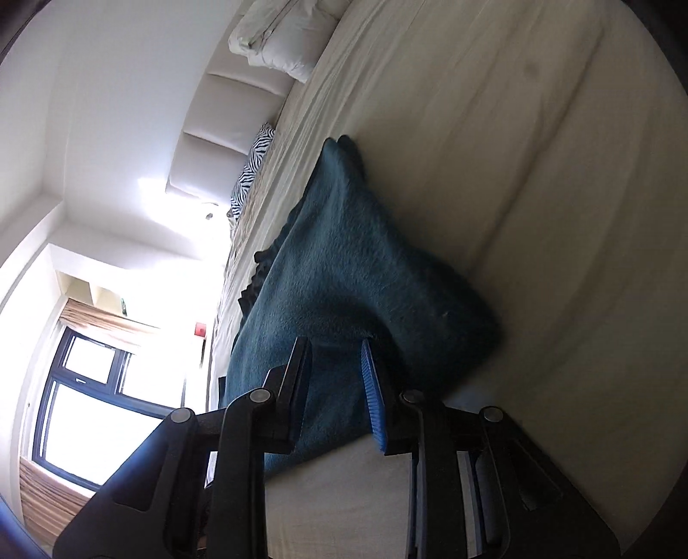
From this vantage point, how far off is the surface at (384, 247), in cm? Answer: Around 12.9 centimeters.
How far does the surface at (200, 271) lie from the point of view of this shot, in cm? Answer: That's 225.0 centimeters.
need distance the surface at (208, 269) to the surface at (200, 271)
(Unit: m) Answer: Just about 0.093 meters.
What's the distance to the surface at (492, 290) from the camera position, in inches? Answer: That's 3.6 inches.
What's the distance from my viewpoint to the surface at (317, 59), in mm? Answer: I'd estimate 732 millimeters.
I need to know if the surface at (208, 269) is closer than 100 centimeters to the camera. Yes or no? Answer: No.
